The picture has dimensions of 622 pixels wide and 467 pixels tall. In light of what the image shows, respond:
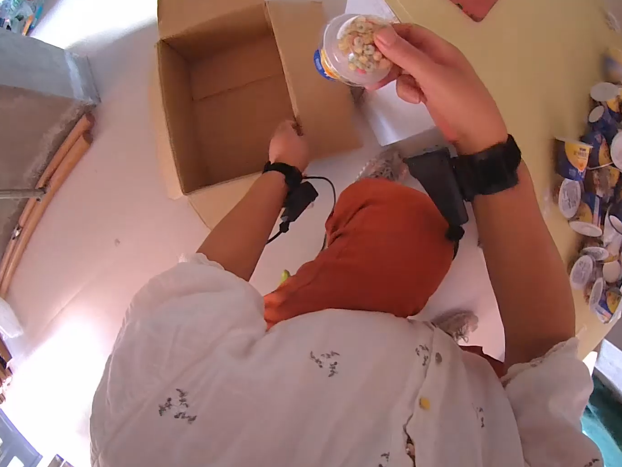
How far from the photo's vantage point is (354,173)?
0.73 meters

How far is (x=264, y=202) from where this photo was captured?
398mm

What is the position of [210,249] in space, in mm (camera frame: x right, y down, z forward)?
(-124, 20, 330)

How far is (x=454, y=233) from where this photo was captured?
0.25m

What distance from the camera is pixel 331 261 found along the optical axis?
29.4 centimetres

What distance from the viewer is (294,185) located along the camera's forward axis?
0.43 meters

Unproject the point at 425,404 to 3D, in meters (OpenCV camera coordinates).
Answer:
(0.096, 0.146, 0.190)

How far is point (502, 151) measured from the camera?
169 millimetres

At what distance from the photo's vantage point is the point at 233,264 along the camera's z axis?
0.33 metres

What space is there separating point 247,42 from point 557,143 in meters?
0.59

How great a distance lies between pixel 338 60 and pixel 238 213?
9.84 inches

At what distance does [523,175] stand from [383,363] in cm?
19.7

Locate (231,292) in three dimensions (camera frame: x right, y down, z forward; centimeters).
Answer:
(-7.1, 5.3, 23.9)

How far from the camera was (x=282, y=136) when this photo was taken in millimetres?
464

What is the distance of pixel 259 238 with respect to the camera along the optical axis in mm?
385
